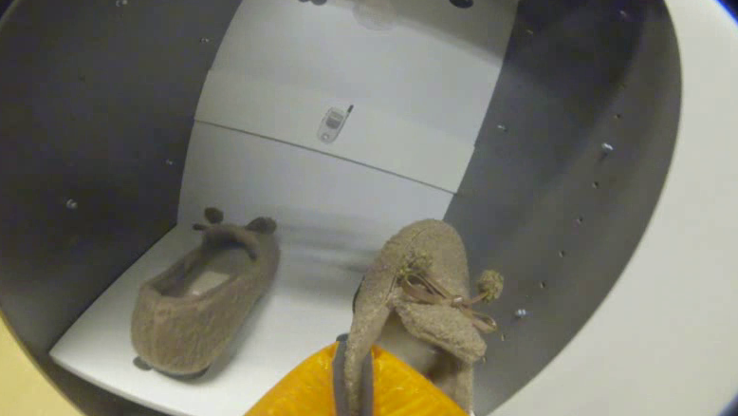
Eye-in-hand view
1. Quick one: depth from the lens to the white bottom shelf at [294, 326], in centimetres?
25.6 centimetres
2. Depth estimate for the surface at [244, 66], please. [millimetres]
319 millimetres
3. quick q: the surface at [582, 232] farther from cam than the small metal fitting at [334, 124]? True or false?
False
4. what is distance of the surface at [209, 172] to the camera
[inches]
14.0 inches
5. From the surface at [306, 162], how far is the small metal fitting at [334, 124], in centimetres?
6.3 centimetres
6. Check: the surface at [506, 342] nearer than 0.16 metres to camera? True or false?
False
